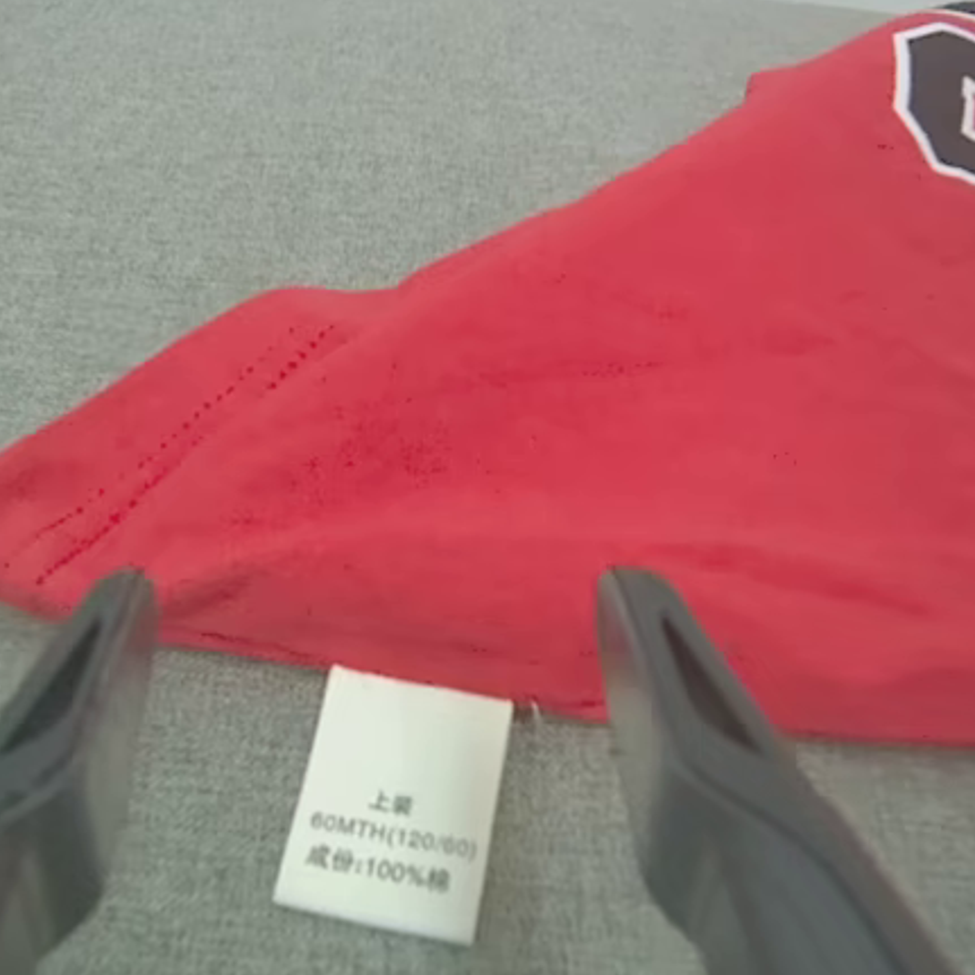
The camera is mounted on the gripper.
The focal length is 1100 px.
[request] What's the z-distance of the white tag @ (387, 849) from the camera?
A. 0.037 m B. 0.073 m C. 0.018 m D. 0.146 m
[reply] D
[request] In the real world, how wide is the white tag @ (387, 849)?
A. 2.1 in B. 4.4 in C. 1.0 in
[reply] C
